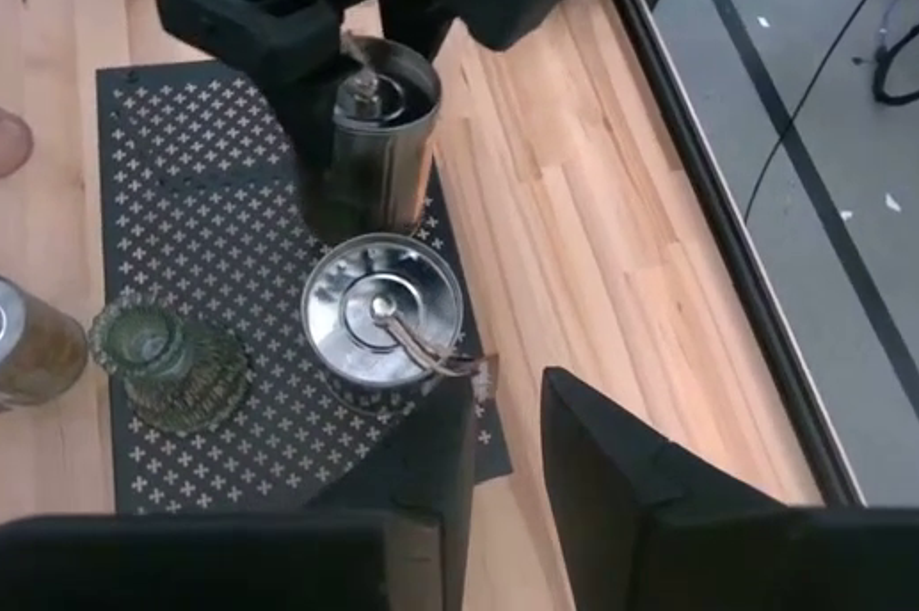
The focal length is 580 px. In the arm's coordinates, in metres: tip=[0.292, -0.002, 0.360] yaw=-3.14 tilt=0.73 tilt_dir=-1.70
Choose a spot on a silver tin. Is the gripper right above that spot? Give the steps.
Silver tin: pixel (20, 354)
Spot straight below the gripper: (412, 486)
Gap right in the picture ~ -0.268 m
Gap up in the picture ~ 0.075 m
Picture right, in the arm's axes = (cos(yaw), sin(yaw)) = (cos(-3.14), sin(-3.14)) = (-1.000, -0.002)
Picture up, in the arm's axes = (-sin(yaw), cos(yaw)) = (0.002, -1.000)
Move = gap right * picture right + gap up * picture up = -0.268 * (-1.000, -0.002) + 0.075 * (0.002, -1.000) = (0.268, -0.074) m
New position = tip + move = (0.292, -0.002) + (0.268, -0.074) = (0.560, -0.076) m
Length of the move = sqrt(0.268**2 + (-0.074)**2) = 0.278 m
Lined up (within 0.02 m)? 0.278 >= 0.02, so no
